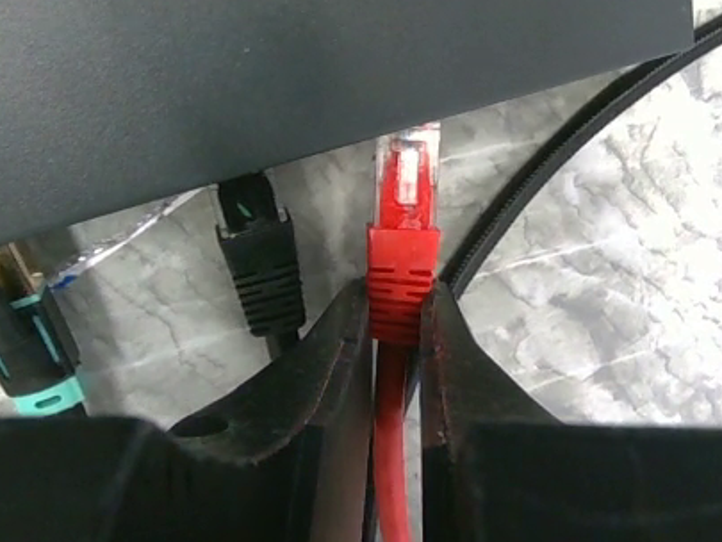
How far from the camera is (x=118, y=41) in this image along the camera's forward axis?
100 mm

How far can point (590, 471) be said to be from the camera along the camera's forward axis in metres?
0.034

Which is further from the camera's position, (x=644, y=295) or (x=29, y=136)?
(x=644, y=295)

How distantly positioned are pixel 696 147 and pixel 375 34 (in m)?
0.097

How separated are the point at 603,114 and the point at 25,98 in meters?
0.111

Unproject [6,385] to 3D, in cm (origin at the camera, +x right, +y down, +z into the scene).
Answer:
(-6.0, 1.9, 12.6)

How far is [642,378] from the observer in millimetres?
186

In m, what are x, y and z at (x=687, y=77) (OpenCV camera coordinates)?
(0.076, -0.045, 0.155)

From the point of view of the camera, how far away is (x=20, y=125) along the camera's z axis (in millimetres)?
102

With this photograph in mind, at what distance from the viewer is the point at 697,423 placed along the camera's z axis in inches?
7.83

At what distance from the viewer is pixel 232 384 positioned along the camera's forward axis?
0.155 m

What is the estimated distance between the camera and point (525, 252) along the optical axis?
0.530ft

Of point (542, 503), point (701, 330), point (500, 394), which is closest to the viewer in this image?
point (542, 503)

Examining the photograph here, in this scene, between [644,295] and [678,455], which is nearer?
[678,455]

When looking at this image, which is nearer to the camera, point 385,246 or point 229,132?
point 229,132

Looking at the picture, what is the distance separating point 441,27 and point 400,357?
0.061 m

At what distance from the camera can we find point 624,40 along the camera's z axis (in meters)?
0.120

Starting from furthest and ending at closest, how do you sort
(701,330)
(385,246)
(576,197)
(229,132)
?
(701,330) → (576,197) → (385,246) → (229,132)

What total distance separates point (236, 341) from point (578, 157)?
86 mm

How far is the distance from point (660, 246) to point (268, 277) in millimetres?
101

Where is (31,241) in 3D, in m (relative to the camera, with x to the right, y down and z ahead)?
(-0.060, -0.006, 0.133)

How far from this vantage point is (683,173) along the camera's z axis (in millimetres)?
165

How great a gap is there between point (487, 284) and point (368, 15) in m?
0.075
